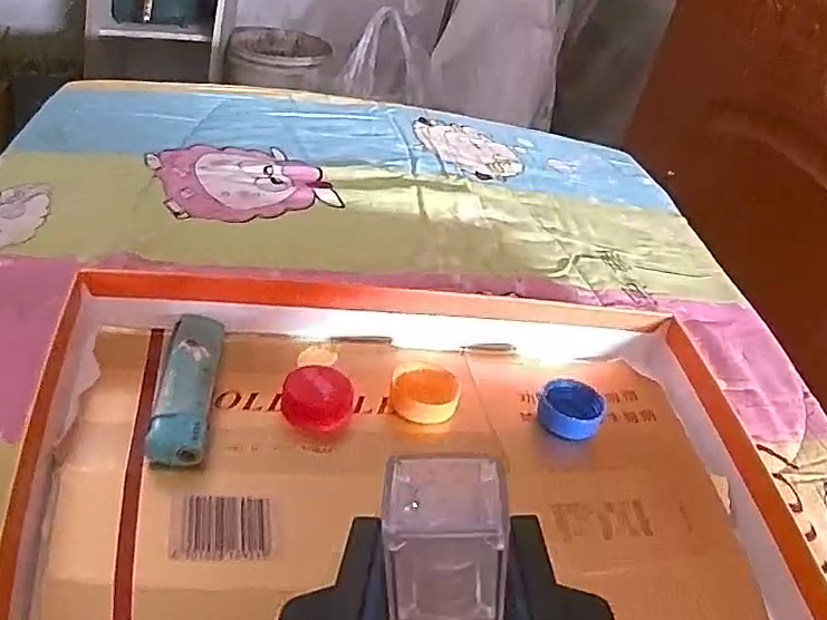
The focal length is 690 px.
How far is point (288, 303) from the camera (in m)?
0.304
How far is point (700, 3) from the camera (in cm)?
88.1
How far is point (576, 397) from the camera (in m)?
0.318
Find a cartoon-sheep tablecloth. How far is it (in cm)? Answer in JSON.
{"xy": [278, 184], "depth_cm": 43.0}
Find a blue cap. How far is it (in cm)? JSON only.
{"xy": [570, 409], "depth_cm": 31.0}
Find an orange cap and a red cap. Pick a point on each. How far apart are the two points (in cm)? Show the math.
Orange cap: at (425, 393), depth ≈ 29.3 cm
Red cap: at (317, 398), depth ≈ 27.4 cm
Difference across the image ≈ 4.3 cm
Depth difference = 29.3 − 27.4 = 1.9 cm
Straight-line distance = √(difference across the image² + depth difference²) = √(4.3² + 1.9²) = 4.7 cm
